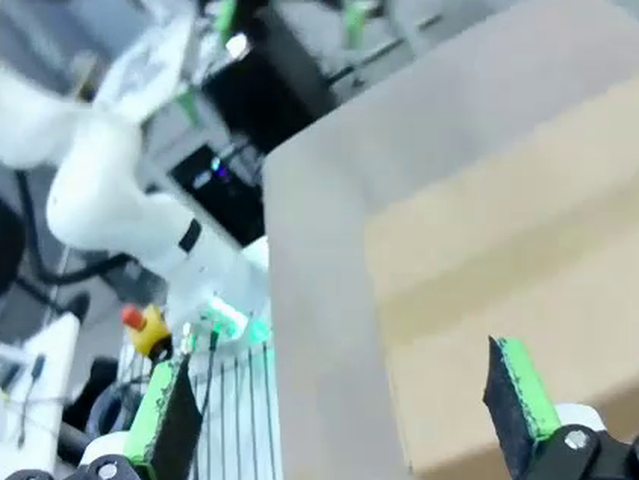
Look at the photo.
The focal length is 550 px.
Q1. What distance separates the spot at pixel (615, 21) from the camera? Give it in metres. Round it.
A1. Its depth is about 0.63 m.

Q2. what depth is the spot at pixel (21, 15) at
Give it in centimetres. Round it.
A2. I'd estimate 400 cm.

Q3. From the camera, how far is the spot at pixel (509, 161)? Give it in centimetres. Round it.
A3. It's about 45 cm away.

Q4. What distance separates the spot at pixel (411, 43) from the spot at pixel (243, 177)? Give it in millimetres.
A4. approx 854 mm

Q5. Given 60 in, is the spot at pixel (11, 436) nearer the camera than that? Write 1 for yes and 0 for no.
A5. 1

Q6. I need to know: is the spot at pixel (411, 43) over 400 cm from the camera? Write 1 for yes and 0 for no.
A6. 0

